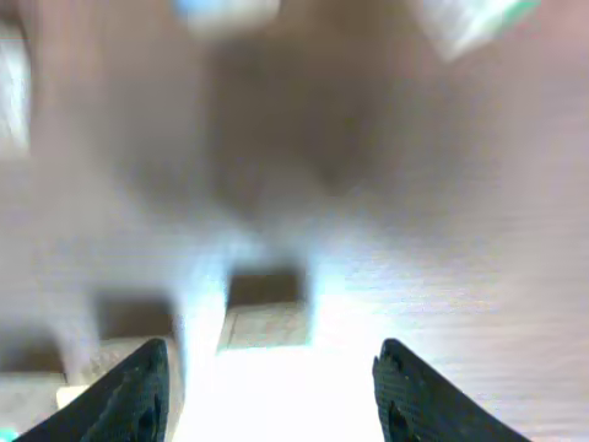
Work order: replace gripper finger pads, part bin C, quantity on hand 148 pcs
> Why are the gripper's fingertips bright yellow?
They aren't yellow; they're black.
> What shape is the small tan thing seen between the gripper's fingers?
Roughly rectangular, like a block.
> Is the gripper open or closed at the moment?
The gripper is open, with a wide gap between its two fingers.
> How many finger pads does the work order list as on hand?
148 pcs
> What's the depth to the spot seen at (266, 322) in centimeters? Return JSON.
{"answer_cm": 13.7}
